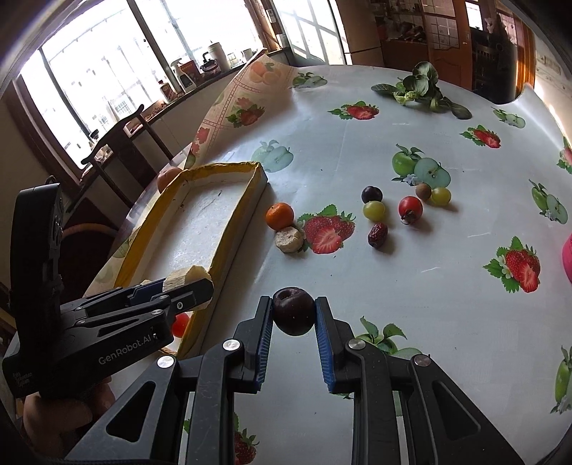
Not the pixel distance, the real one: how far is the spot at pixel x=152, y=197 from the spot at pixel x=295, y=399?
25.0 in.

What's the length of the vector from the spot at pixel x=110, y=281 to the spot at pixel x=400, y=292?
17.9 in.

Which is closer: the spot at pixel x=336, y=375, the spot at pixel x=400, y=292?
The spot at pixel x=336, y=375.

